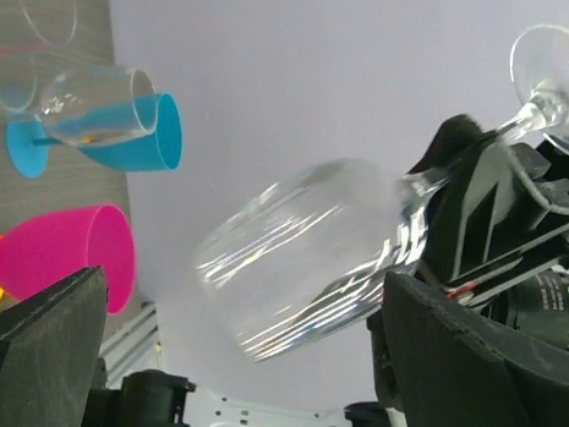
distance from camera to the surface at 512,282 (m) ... 0.291
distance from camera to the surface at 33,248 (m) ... 0.369
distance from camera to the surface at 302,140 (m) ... 0.823
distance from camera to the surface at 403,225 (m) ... 0.210
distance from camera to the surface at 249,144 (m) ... 0.832
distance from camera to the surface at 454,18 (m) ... 0.781
